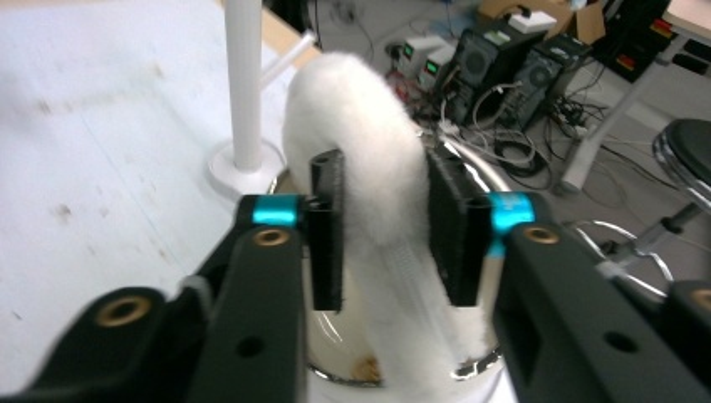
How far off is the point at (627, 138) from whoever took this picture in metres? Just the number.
1.72
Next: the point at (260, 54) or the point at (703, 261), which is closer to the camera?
point at (260, 54)
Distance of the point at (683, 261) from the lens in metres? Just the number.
1.26
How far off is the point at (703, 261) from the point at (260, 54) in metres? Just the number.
1.70
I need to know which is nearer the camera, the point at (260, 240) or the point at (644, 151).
point at (260, 240)
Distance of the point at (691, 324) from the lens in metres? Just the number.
0.06
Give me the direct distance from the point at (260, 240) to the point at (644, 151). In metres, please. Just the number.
2.10
